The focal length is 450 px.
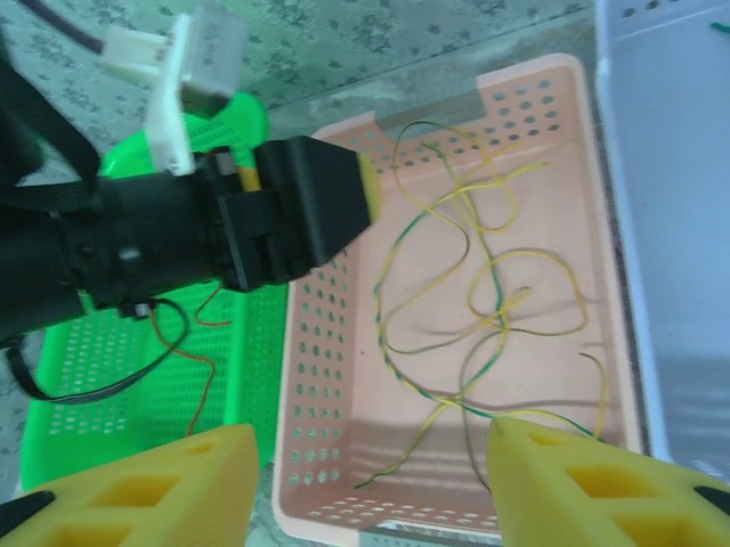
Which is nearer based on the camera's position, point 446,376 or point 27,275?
point 27,275

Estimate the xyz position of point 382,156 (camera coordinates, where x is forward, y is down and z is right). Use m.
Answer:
(0.380, -0.100, 0.014)

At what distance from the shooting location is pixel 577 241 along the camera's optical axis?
0.317 m

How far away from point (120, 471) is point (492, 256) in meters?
0.309

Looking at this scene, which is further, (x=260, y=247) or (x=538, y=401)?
(x=538, y=401)

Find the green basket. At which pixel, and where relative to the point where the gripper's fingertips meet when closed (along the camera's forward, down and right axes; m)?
[103,342], offset (0.382, 0.038, -0.284)

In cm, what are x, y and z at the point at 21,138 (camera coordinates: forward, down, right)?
(14.7, -4.5, -11.6)

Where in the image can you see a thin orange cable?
[209, 382]

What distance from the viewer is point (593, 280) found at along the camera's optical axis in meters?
0.304

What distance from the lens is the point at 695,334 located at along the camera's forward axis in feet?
0.880

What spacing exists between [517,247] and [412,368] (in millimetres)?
123

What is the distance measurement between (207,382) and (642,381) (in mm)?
381

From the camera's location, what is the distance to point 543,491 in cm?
6.6

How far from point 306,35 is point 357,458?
40.7 cm

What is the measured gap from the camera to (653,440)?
199mm

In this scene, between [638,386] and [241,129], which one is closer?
[638,386]

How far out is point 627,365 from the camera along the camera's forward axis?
212 millimetres

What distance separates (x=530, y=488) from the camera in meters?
0.071

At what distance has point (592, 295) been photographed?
0.302 m
